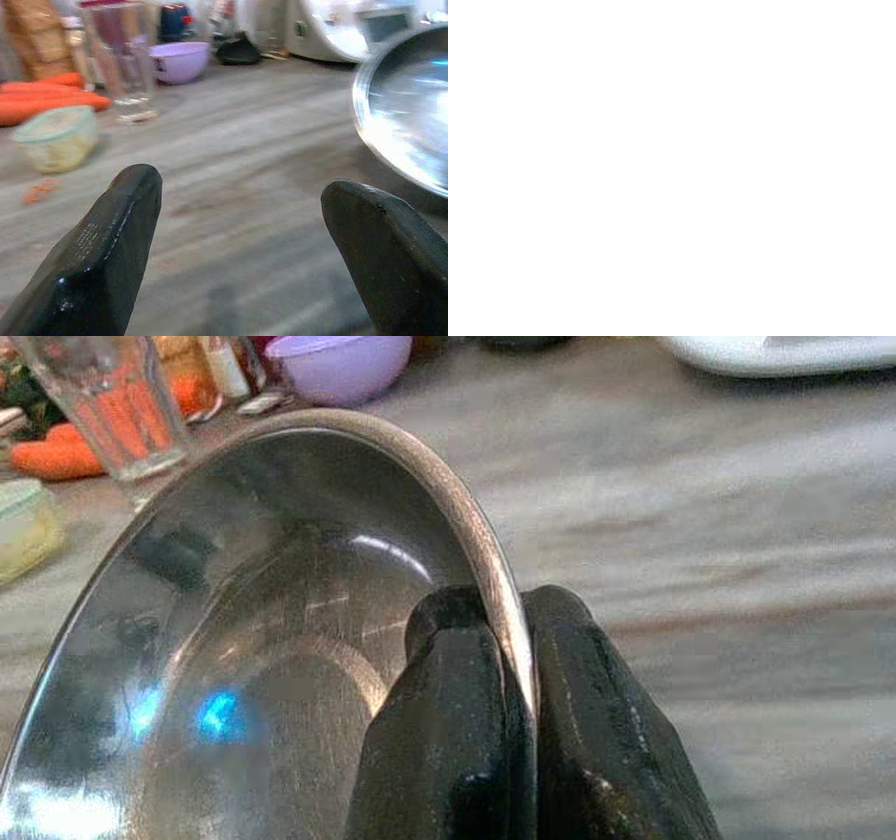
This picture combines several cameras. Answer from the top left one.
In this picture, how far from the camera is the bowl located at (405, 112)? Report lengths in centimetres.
The bowl located at (405, 112) sits about 22.4 centimetres away.
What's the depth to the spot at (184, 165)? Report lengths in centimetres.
The spot at (184, 165) sits about 27.5 centimetres away.
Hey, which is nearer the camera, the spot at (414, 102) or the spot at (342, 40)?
It looks like the spot at (414, 102) is nearer.
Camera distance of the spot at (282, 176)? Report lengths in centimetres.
It's about 24.4 centimetres away.
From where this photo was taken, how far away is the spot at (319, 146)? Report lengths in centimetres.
Close to 28.3 centimetres.
